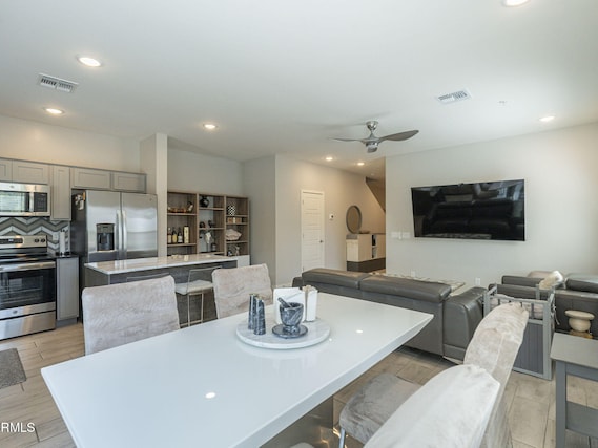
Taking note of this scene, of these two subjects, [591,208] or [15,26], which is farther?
[591,208]

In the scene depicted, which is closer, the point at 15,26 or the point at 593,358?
the point at 593,358

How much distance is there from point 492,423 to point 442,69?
2847 millimetres

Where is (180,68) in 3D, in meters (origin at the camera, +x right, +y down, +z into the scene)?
(-1.09, -1.43, 2.90)

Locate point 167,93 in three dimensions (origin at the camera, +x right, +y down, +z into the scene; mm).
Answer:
(-1432, -1419, 3445)

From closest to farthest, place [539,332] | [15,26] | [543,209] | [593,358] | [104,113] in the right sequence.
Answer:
1. [593,358]
2. [15,26]
3. [539,332]
4. [104,113]
5. [543,209]

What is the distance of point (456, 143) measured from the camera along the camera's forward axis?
5491 mm

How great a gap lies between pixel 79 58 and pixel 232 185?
426 centimetres

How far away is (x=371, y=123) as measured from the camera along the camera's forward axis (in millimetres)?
4305

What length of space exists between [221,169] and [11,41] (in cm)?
427

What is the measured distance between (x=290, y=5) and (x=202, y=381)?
7.30ft

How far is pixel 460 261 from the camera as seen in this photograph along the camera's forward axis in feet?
18.5

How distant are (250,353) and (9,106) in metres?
4.53

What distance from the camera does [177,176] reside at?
598 centimetres

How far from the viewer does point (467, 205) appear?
5.34m

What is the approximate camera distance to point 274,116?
4.16 metres

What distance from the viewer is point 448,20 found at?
2232 mm

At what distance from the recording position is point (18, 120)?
424 cm

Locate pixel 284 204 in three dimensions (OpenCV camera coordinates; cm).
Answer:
(-30, -40, 643)

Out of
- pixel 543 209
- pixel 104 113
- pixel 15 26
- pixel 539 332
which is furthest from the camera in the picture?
pixel 543 209

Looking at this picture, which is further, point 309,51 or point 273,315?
point 309,51

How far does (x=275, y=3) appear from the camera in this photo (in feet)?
6.77

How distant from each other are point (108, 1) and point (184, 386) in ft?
7.74
